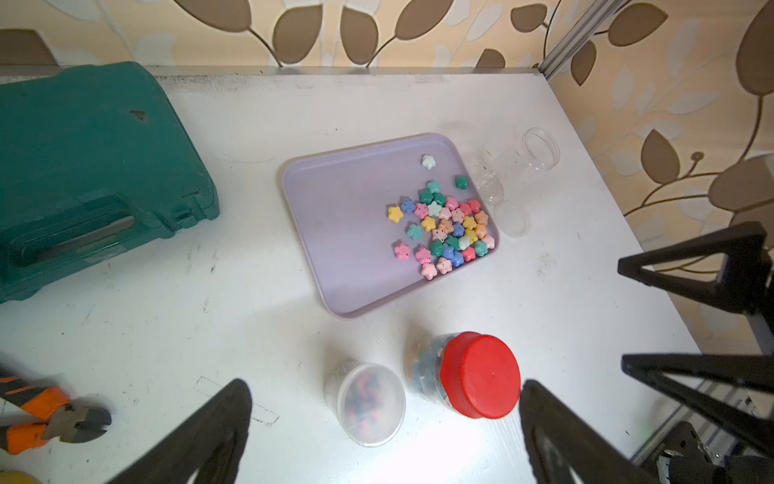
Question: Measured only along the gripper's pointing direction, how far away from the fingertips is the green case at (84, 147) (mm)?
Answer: 213 mm

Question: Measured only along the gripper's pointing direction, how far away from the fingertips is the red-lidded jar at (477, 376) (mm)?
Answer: 98 mm

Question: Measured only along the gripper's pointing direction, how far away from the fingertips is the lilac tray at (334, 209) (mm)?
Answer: 299 mm

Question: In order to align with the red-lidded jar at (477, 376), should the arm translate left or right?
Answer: right

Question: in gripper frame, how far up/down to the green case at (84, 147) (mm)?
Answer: 46 mm up

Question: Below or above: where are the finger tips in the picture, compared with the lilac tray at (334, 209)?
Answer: below

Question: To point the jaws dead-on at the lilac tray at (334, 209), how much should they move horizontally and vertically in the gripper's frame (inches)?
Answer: 2.9 in to the left and 1.9 in down

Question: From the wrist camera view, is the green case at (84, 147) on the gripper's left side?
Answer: yes

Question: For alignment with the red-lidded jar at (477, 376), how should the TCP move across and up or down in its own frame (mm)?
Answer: 80 mm to the right and 118 mm down

